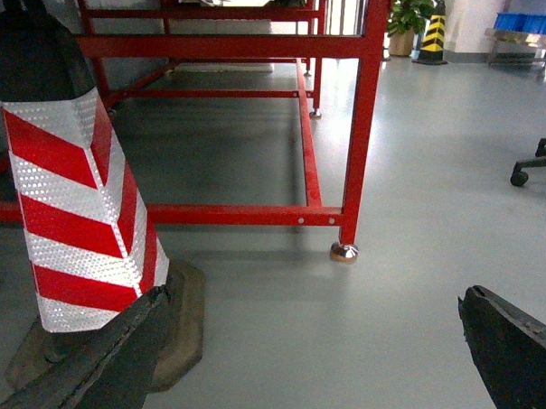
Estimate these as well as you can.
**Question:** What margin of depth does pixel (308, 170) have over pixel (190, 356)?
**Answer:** 482 millimeters.

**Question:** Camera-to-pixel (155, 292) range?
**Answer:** 98 millimeters.

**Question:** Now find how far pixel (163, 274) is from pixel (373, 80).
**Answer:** 614 millimeters.

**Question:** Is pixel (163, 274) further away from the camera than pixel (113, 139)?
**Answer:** Yes.

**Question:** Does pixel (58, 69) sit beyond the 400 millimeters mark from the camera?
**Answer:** Yes.

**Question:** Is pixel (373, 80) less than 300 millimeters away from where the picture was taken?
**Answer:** No.

